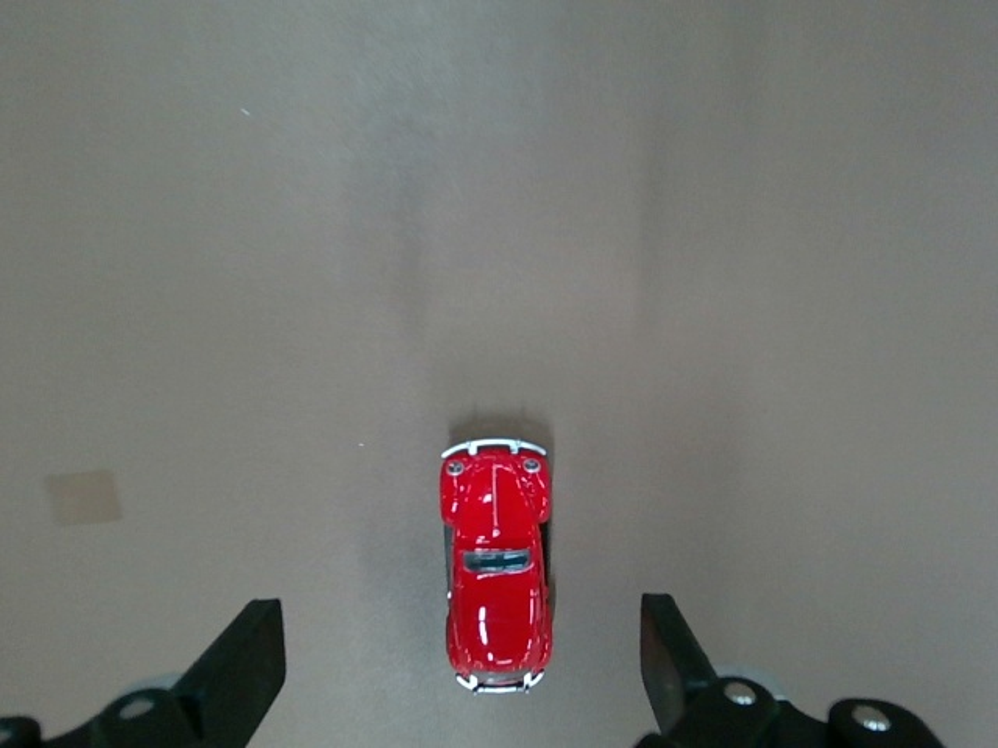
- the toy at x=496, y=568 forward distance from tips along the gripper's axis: 0.073 metres
